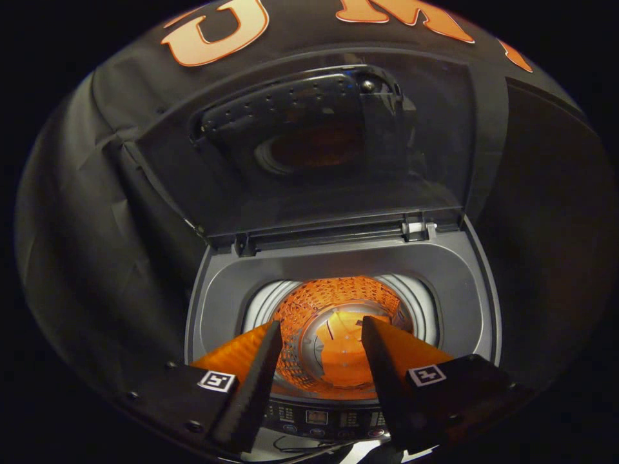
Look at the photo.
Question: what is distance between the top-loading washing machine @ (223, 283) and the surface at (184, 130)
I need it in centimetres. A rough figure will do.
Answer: 24 cm

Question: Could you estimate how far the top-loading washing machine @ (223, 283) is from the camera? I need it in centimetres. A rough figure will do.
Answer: 28 cm

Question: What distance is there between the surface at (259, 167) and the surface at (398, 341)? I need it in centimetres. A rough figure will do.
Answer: 21 cm

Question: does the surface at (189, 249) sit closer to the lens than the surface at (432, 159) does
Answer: no

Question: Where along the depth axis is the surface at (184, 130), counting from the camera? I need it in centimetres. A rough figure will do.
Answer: 17 cm

